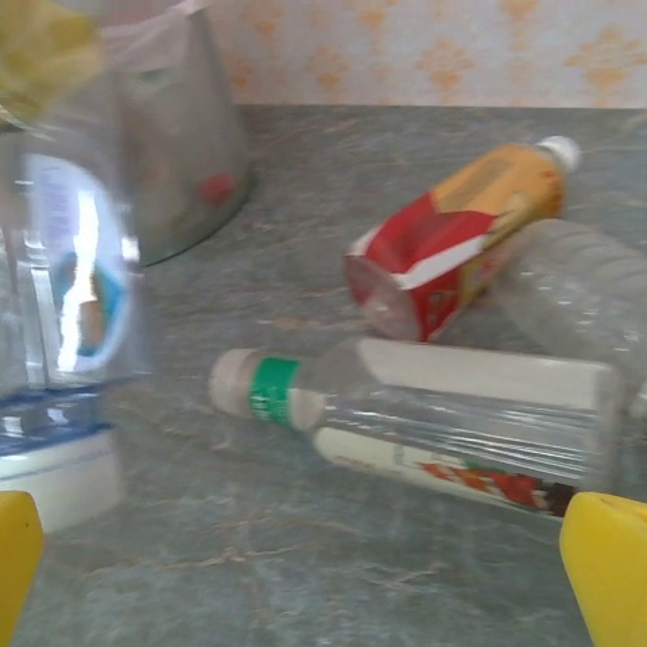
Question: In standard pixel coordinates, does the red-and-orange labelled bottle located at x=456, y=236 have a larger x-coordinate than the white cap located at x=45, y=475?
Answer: Yes

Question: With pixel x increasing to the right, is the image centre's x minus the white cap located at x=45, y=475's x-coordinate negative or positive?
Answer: Positive

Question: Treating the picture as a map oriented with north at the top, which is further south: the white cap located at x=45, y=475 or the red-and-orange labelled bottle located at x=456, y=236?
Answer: The white cap

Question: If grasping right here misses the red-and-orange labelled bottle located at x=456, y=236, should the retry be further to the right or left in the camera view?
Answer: Right

